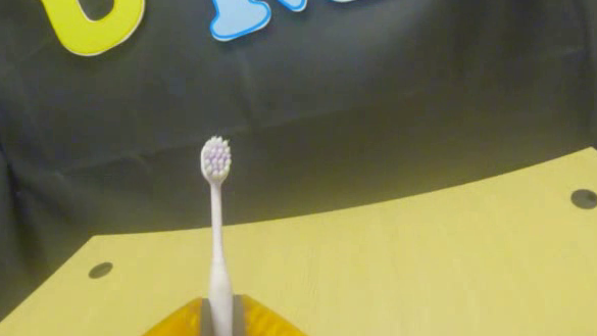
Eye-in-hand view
[request] What's the camera depth reading for pixel 414,134 (centimeters)?
[reply] 52.7
[request] Depth comparison between pixel 386,265 and pixel 476,140: which is farther?
[reply] pixel 476,140
[request] Given pixel 388,220 and pixel 451,233, return the one closer to the camera.
[reply] pixel 451,233
